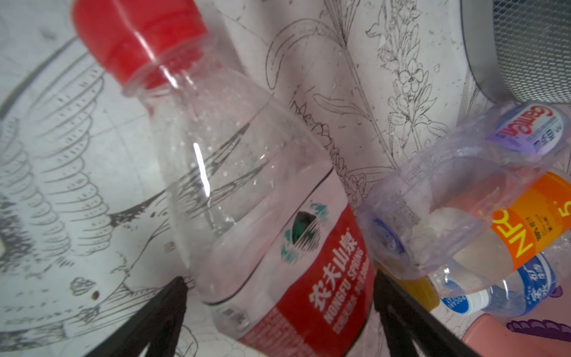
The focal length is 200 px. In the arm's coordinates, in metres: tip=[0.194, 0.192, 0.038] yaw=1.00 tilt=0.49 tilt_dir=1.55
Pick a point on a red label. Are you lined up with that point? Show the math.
Red label: pixel (308, 278)
Spot straight below the gripper: (281, 289)
Error right in the picture: about 0.005 m
Error up in the picture: about 0.015 m
Picture right, in the arm's axes = (cos(yaw), sin(yaw)) = (cos(1.00), sin(1.00)) = (0.540, 0.841)
Picture up, in the arm's axes = (-sin(yaw), cos(yaw)) = (-0.841, 0.540)
Move = error right * picture right + error up * picture up = 0.005 * (0.540, 0.841) + 0.015 * (-0.841, 0.540) = (-0.010, 0.012) m
Goal = tip + move = (0.194, 0.192) + (-0.010, 0.012) = (0.184, 0.204) m
Distance to move = sqrt((-0.010)^2 + 0.012^2) = 0.016 m
Lined up (within 0.02 m)? 0.016 < 0.02, so yes
